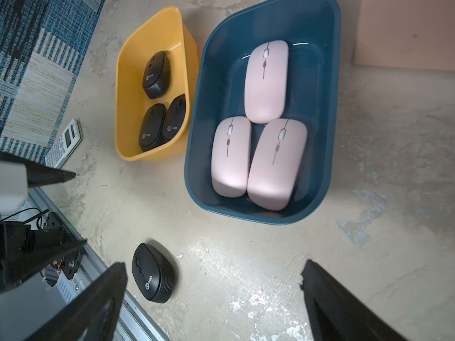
<question>teleop here, will the black mouse at pixel x=151, y=266 fit between the pads at 0.08 m open?</question>
<answer>Yes</answer>
<question>Tell me the distance between the black mouse at pixel x=151, y=266 and the blue bin at pixel x=303, y=23. Round it.</question>
<answer>Around 0.38 m</answer>
<question>For my depth test, please say which of the black mouse at pixel x=151, y=266 and the yellow bin at pixel x=162, y=34 is the farther object.</question>
<answer>The yellow bin</answer>
